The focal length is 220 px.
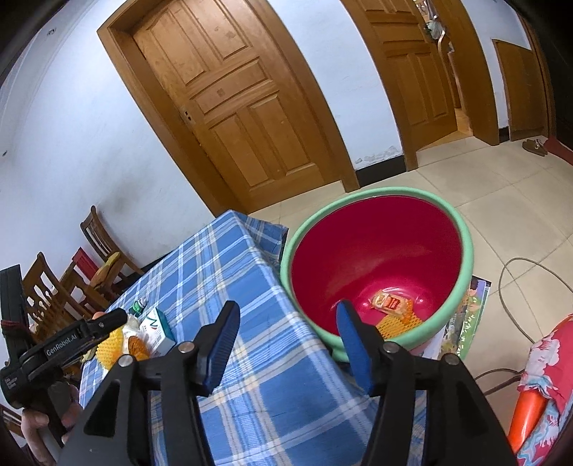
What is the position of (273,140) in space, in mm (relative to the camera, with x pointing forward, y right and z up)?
(1345, -89, 726)

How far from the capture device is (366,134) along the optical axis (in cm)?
109.5

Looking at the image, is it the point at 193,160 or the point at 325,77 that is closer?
the point at 325,77

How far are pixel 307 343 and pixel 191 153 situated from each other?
1.431 m

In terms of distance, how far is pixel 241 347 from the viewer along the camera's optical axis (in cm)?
20.5

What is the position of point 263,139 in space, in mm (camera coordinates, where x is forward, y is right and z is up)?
(1342, -157, 735)

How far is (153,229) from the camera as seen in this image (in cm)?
153.9

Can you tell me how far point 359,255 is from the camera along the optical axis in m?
0.391

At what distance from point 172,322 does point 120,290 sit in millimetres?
2214

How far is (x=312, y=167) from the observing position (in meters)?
1.460

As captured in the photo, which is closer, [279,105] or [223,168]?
[279,105]

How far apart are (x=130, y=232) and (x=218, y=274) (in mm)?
1757

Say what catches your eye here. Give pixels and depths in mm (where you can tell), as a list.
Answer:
- snack packet (388, 301): 405 mm
- cable (506, 308)
- flowered red cloth (544, 362)
- magazine (465, 315): 326 mm

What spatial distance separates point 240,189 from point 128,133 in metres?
0.960

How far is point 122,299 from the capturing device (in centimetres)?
44.7

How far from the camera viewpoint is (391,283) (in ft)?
1.392

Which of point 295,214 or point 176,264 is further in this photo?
point 295,214

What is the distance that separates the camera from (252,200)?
1.659m
